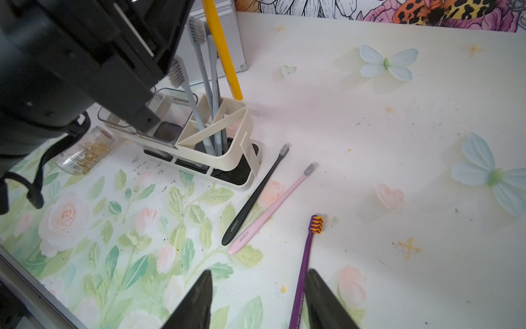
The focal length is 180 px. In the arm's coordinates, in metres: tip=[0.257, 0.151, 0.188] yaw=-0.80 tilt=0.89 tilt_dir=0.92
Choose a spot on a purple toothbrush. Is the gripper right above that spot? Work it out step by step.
Purple toothbrush: at (307, 257)
Spot straight below the gripper: (282, 265)
Offset right in the picture: about 0.036 m
Offset up in the picture: about 0.010 m
Picture right, in the arm's axes = (cos(yaw), sin(yaw)) = (cos(-0.80), sin(-0.80)) = (0.697, -0.717)
Picture up, in the arm's axes = (-sin(yaw), cos(yaw)) = (0.717, 0.697)
Move = offset right * picture right + offset up * picture up = 0.036 * (0.697, -0.717) + 0.010 * (0.717, 0.697) = (0.032, -0.019) m
Goal = tip + move = (0.257, 0.151) + (0.032, -0.019) = (0.289, 0.132) m
Distance to move = sqrt(0.032^2 + (-0.019)^2) = 0.037 m
Lined up (within 0.02 m)? 0.037 >= 0.02, so no
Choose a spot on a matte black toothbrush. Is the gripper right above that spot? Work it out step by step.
Matte black toothbrush: at (254, 199)
Spot straight below the gripper: (282, 265)
Offset right in the picture: about -0.042 m
Offset up in the picture: about 0.089 m
Picture right, in the arm's axes = (cos(yaw), sin(yaw)) = (cos(-0.80), sin(-0.80)) = (0.697, -0.717)
Picture up, in the arm's axes = (-sin(yaw), cos(yaw)) = (0.717, 0.697)
Move = offset right * picture right + offset up * picture up = -0.042 * (0.697, -0.717) + 0.089 * (0.717, 0.697) = (0.035, 0.092) m
Goal = tip + move = (0.257, 0.151) + (0.035, 0.092) = (0.292, 0.243) m
Distance to move = sqrt(0.035^2 + 0.092^2) = 0.098 m
Lined up (within 0.02 m)? 0.098 >= 0.02, so no
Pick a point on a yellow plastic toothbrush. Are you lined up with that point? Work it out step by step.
Yellow plastic toothbrush: at (225, 56)
Spot straight below the gripper: (282, 265)
Offset right in the picture: about -0.033 m
Offset up in the picture: about 0.163 m
Picture right, in the arm's axes = (cos(yaw), sin(yaw)) = (cos(-0.80), sin(-0.80)) = (0.697, -0.717)
Picture up, in the arm's axes = (-sin(yaw), cos(yaw)) = (0.717, 0.697)
Move = offset right * picture right + offset up * picture up = -0.033 * (0.697, -0.717) + 0.163 * (0.717, 0.697) = (0.094, 0.137) m
Goal = tip + move = (0.257, 0.151) + (0.094, 0.137) = (0.351, 0.288) m
Distance to move = sqrt(0.094^2 + 0.137^2) = 0.166 m
Lined up (within 0.02 m)? 0.166 >= 0.02, so no
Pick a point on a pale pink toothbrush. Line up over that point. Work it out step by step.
Pale pink toothbrush: at (273, 207)
Spot straight below the gripper: (282, 265)
Offset right in the picture: about -0.011 m
Offset up in the picture: about 0.076 m
Picture right, in the arm's axes = (cos(yaw), sin(yaw)) = (cos(-0.80), sin(-0.80)) = (0.697, -0.717)
Picture up, in the arm's axes = (-sin(yaw), cos(yaw)) = (0.717, 0.697)
Move = offset right * picture right + offset up * picture up = -0.011 * (0.697, -0.717) + 0.076 * (0.717, 0.697) = (0.047, 0.061) m
Goal = tip + move = (0.257, 0.151) + (0.047, 0.061) = (0.304, 0.212) m
Distance to move = sqrt(0.047^2 + 0.061^2) = 0.077 m
Lined up before the move (within 0.02 m)? 0.077 >= 0.02, so no
